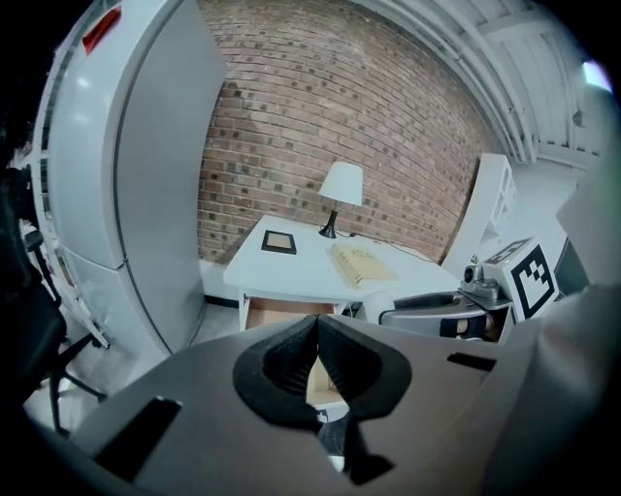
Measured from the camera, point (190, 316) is 71 centimeters away.
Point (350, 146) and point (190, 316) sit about 141 centimeters from each other.
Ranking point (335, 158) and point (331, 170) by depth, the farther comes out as point (335, 158).
